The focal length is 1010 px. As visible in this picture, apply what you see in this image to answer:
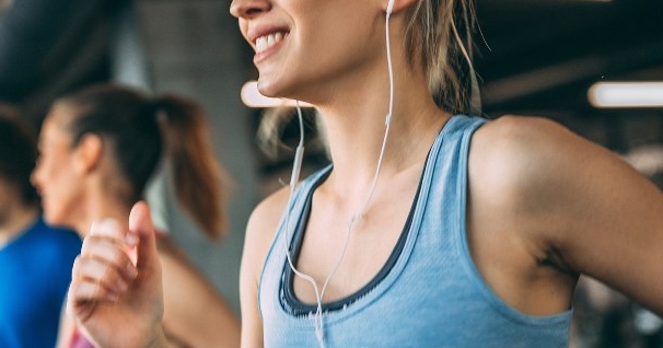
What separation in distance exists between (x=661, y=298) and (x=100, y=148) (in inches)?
54.2

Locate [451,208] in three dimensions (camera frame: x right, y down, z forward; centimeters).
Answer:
(11, 3, 93)

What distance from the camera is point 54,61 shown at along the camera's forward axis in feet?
23.0

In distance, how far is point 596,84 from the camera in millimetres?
11152

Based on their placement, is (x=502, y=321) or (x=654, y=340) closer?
(x=502, y=321)

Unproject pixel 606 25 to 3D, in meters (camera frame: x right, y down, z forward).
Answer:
(2.46, -1.33, 9.21)

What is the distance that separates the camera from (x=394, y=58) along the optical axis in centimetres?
107

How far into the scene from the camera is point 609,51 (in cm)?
965

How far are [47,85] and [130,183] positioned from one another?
23.3 ft

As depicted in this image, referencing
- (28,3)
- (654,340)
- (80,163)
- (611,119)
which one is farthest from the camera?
(611,119)

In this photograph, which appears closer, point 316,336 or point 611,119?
point 316,336

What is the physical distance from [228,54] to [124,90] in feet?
11.6

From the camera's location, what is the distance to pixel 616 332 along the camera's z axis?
6.84 m

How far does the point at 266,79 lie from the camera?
1045 millimetres

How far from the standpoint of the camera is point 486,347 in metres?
0.91

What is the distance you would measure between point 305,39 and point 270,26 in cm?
4

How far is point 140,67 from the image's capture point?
18.3ft

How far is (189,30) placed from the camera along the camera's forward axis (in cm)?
560

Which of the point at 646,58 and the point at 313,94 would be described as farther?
the point at 646,58

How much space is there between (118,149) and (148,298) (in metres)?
1.05

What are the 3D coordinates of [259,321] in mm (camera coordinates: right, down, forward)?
(-82, 167, 1151)

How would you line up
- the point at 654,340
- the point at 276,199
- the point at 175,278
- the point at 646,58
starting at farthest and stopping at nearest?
the point at 646,58
the point at 654,340
the point at 175,278
the point at 276,199

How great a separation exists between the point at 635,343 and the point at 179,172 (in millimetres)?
5225
